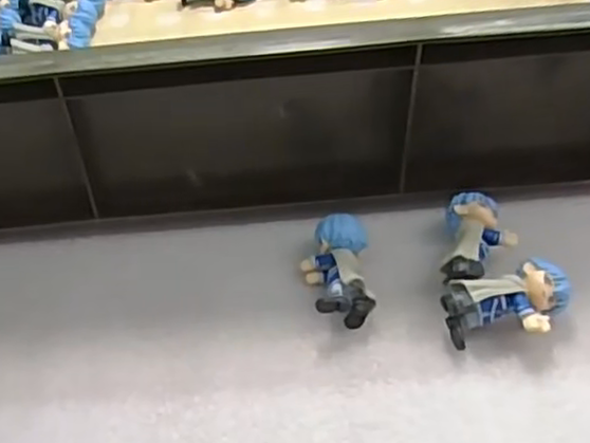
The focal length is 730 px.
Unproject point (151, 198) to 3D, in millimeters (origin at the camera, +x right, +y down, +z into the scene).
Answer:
(-85, -14, 422)

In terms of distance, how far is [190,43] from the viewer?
1.132 feet

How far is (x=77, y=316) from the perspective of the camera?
0.386 meters

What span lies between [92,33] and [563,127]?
1.158 ft

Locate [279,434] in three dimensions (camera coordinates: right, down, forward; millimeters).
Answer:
(-8, 97, 342)

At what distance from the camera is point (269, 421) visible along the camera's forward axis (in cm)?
34.6

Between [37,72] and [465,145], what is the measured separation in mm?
246

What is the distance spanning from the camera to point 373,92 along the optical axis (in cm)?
48.4

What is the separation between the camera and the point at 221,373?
0.362m

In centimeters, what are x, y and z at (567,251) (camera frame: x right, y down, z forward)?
(14.5, 1.5, 40.6)

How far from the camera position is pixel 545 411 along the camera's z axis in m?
0.350

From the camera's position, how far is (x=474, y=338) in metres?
0.377

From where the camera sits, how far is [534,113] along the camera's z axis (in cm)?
45.6

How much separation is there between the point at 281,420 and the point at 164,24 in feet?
1.192

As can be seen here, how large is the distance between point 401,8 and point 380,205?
0.219m

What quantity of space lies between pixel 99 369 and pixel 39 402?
32mm

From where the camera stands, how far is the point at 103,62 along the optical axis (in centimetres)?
34.0
